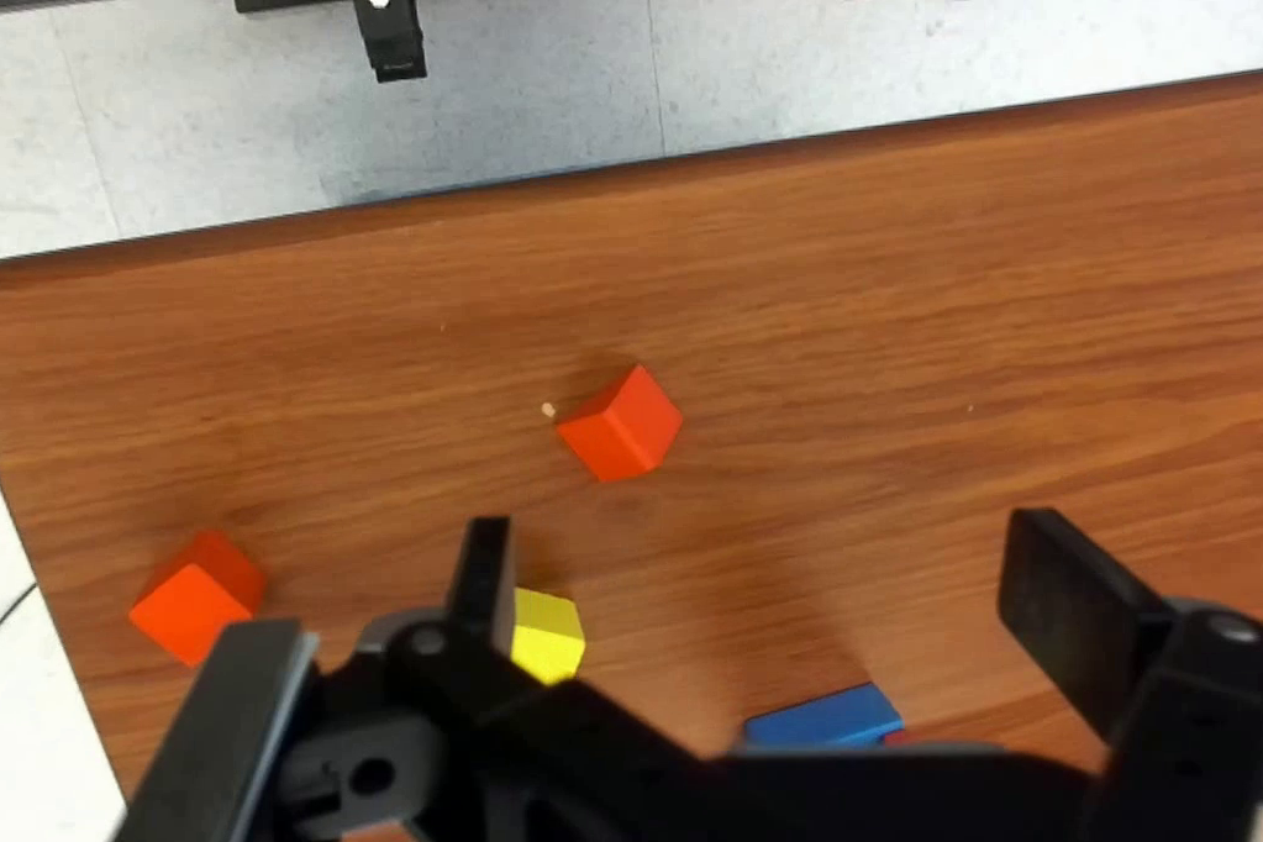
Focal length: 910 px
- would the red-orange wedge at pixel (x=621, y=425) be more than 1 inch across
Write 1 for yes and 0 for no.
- 1
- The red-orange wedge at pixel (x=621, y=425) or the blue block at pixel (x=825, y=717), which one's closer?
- In the comparison between the blue block at pixel (x=825, y=717) and the red-orange wedge at pixel (x=621, y=425), the closer to the camera is the red-orange wedge.
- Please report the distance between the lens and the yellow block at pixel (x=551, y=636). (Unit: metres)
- In this image, the depth of the yellow block at pixel (x=551, y=636) is roughly 0.32 metres.
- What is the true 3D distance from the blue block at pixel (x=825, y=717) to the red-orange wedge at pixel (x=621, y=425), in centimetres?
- The actual distance between the blue block at pixel (x=825, y=717) and the red-orange wedge at pixel (x=621, y=425) is close to 17 centimetres.
